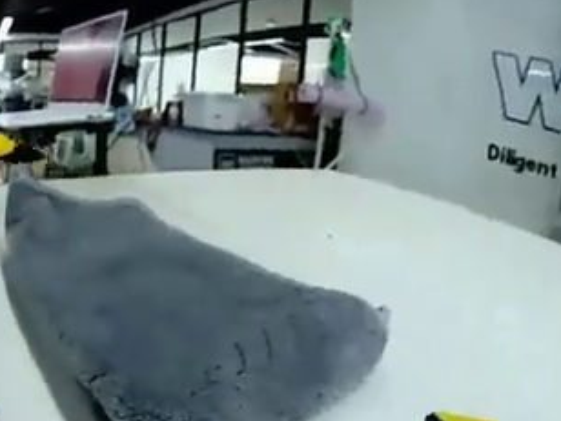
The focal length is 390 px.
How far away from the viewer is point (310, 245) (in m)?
0.488

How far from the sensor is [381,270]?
0.435 metres

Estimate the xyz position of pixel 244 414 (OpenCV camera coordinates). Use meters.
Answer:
(-0.012, 0.084, 0.143)

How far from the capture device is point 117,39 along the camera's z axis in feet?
2.439

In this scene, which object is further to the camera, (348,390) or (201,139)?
(201,139)

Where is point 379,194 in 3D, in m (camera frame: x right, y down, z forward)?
(0.251, -0.043, 0.952)

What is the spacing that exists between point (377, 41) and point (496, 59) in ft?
2.964

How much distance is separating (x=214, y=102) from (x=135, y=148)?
844mm

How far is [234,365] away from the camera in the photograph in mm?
159

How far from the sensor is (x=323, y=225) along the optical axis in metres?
0.592

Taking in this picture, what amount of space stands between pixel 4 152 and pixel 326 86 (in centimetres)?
224.7

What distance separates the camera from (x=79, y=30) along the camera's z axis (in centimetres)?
84.6

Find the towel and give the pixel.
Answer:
[179,314]

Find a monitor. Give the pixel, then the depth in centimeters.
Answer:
(88, 59), 80.9 centimeters

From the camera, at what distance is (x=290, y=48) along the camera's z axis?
13.345ft

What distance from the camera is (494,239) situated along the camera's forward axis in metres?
0.677

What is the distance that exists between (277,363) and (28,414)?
13.3 centimetres

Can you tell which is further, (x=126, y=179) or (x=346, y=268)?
(x=126, y=179)

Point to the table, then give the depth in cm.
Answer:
(505, 332), 31.8 cm

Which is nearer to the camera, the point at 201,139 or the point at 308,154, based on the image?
the point at 201,139
